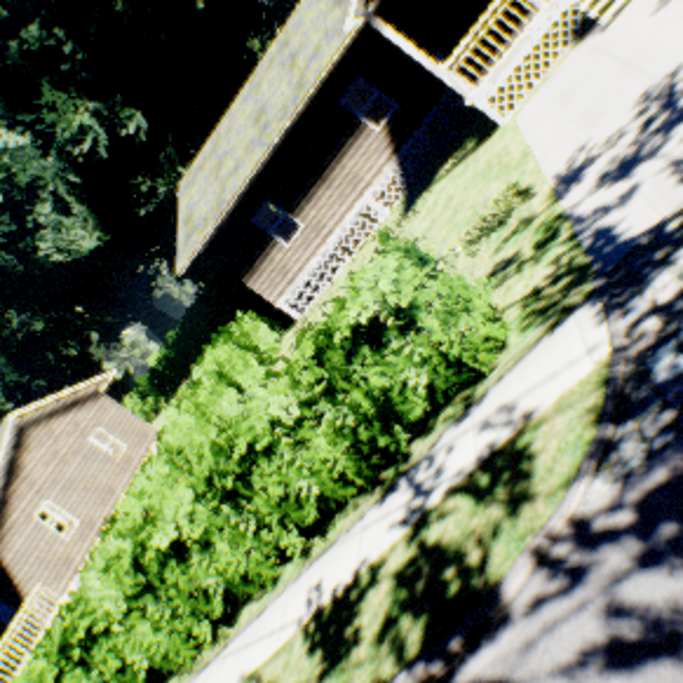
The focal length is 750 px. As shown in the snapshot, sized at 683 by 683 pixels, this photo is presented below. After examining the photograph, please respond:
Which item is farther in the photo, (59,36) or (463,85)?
(59,36)

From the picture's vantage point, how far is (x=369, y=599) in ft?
28.8

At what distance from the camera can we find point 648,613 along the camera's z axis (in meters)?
5.38

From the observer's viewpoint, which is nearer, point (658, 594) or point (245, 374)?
point (658, 594)

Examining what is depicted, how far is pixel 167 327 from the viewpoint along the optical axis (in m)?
74.0

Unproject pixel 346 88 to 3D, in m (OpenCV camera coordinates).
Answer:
(0.11, -7.97, 22.91)

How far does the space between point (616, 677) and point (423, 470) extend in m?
4.51

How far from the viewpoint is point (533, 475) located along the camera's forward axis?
7456mm

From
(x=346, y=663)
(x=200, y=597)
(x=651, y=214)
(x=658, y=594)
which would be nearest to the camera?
(x=658, y=594)

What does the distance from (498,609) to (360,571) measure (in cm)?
296

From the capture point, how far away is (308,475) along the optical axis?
1099cm

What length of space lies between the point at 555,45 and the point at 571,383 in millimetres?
13959

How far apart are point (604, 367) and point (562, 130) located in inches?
306

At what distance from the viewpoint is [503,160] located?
16247 millimetres

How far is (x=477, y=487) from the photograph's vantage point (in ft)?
27.1

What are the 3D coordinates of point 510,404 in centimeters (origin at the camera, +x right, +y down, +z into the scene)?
(188, 68, 876)

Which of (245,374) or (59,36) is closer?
(245,374)

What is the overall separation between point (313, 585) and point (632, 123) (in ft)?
26.4

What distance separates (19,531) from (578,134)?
23.6 metres

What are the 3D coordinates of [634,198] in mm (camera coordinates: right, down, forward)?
(3623, -1823, 9532)

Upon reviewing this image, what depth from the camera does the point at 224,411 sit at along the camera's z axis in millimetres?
22537

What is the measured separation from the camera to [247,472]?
1115 centimetres

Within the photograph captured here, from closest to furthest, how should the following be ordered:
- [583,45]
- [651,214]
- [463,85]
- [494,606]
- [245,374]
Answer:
[494,606], [651,214], [583,45], [463,85], [245,374]
